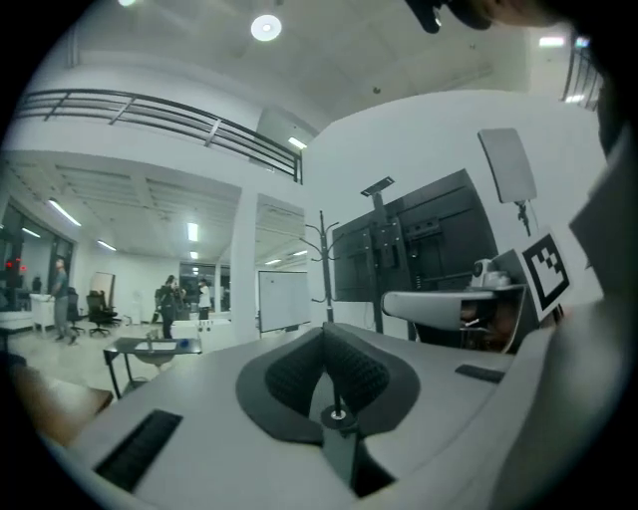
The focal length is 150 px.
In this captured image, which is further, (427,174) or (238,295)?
(238,295)

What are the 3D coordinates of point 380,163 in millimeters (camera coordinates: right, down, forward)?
(561, -834, 1245)

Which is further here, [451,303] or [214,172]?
[214,172]

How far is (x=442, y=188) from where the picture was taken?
0.716m

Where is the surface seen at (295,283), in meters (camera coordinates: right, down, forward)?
(-0.404, 0.506, 2.369)

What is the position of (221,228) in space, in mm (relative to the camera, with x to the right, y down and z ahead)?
(-2204, -524, 2983)

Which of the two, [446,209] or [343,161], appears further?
[343,161]

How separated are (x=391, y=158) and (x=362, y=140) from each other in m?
0.558

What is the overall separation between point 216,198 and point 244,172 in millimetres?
904

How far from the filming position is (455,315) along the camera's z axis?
0.277 ft

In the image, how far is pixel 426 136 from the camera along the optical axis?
90.5 centimetres

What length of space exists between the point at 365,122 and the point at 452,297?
2190 mm

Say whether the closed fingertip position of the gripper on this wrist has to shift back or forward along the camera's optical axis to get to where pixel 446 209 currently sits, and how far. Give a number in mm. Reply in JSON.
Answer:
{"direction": "forward", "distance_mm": 583}

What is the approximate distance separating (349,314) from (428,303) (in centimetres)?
129.4

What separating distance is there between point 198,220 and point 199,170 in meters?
1.730

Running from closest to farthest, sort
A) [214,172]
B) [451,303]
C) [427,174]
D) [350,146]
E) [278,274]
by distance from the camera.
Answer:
[451,303] → [427,174] → [214,172] → [350,146] → [278,274]

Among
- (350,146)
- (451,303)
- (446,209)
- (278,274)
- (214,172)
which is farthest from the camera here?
(278,274)

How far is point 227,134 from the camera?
168.8cm

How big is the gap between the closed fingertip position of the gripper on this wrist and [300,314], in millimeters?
2412

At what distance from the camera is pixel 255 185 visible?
1.716m

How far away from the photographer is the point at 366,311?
1.143 metres

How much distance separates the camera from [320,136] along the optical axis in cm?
215.6

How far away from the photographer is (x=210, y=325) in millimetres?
2712

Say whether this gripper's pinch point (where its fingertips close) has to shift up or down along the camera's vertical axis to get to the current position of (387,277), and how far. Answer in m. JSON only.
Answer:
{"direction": "down", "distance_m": 0.112}

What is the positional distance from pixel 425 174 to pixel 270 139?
8.056ft

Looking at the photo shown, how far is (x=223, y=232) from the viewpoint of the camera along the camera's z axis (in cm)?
316.0

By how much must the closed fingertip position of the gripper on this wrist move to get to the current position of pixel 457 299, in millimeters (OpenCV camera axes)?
(94, -18, -23)
